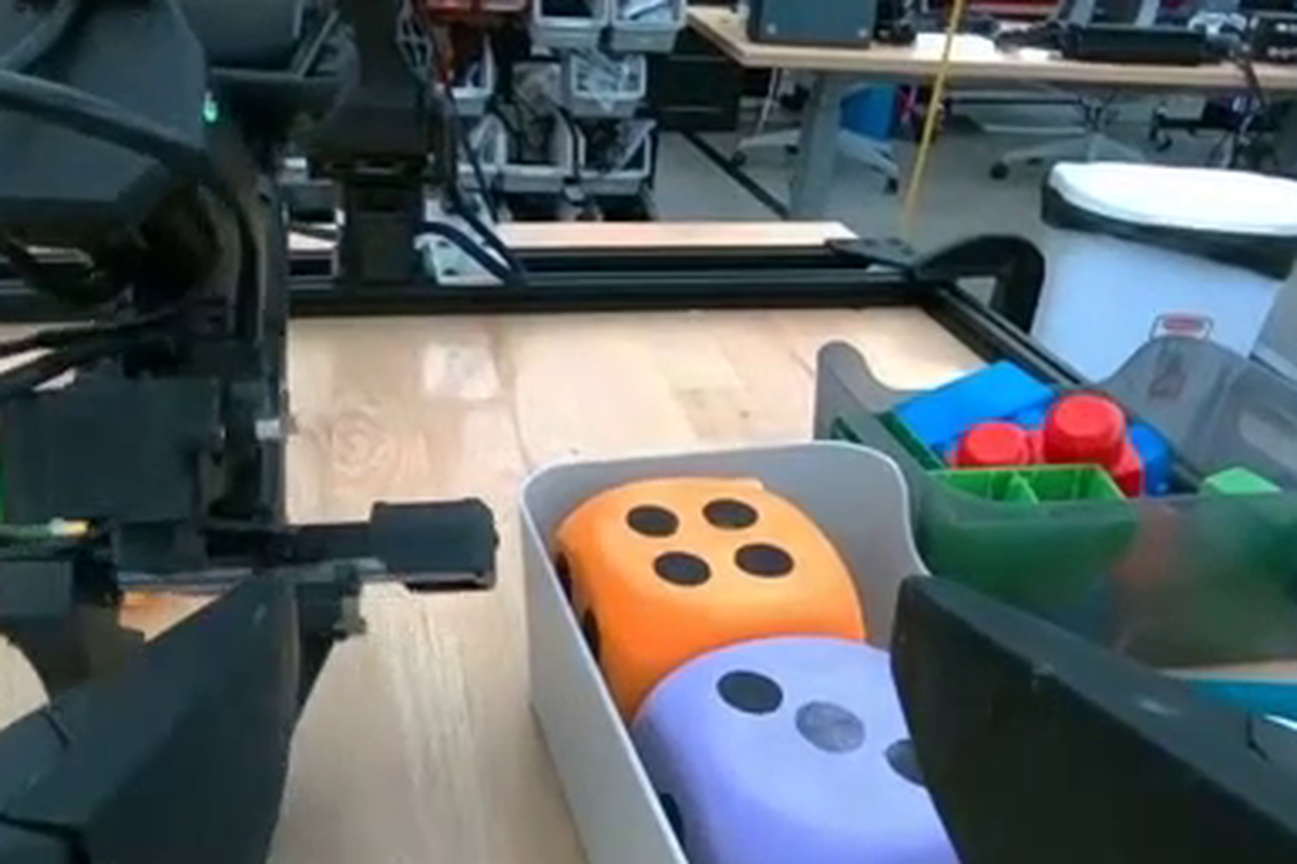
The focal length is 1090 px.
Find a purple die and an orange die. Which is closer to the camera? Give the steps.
Purple die: pixel (774, 744), depth ≈ 25.6 cm
Orange die: pixel (700, 566), depth ≈ 31.9 cm
Compare the depths: 25.6 < 31.9
Closer: purple die
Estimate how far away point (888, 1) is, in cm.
238.0
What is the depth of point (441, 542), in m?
0.301
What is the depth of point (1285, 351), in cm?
292.8
